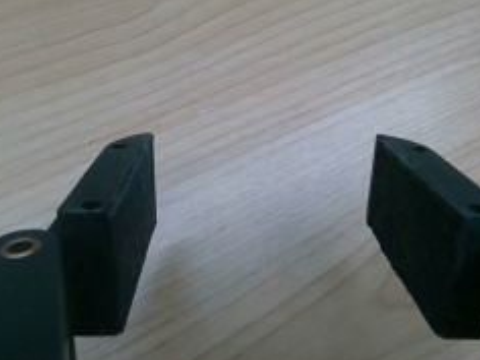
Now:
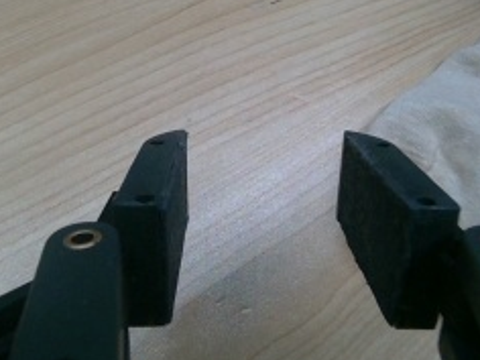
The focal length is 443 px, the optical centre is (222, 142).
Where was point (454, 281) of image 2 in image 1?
on the gripper
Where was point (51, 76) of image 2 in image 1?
out of view
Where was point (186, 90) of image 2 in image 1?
[410, 18]
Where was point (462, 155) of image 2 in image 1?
out of view
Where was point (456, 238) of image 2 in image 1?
on the gripper
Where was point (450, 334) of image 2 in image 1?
on the gripper
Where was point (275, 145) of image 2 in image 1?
out of view
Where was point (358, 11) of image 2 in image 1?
out of view
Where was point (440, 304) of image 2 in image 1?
on the gripper
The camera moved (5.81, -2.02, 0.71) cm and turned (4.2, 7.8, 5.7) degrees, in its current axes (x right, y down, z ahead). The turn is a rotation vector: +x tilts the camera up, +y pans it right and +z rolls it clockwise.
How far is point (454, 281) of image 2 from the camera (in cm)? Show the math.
Match in image 1: it moves with the camera, so can't triangulate
Estimated depth ≈ 7.0 cm
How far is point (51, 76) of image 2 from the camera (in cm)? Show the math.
Match in image 1: out of view, so can't triangulate
Estimated depth ≈ 17.4 cm
